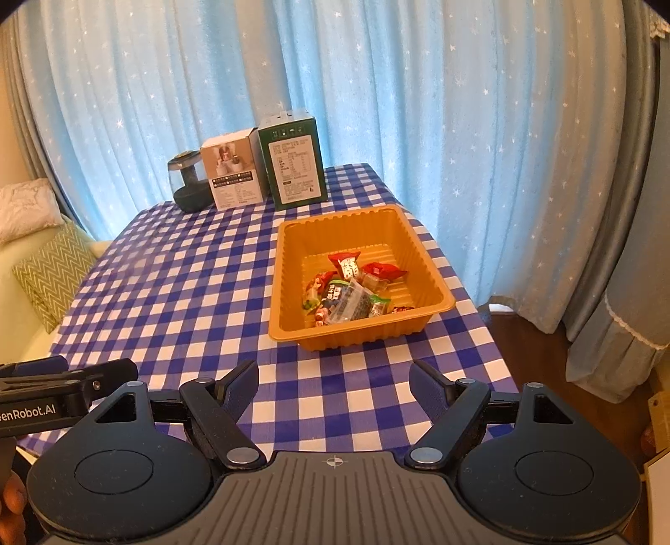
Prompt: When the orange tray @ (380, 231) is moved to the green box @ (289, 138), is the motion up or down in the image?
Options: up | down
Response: up

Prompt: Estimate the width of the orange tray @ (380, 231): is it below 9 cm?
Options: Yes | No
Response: No

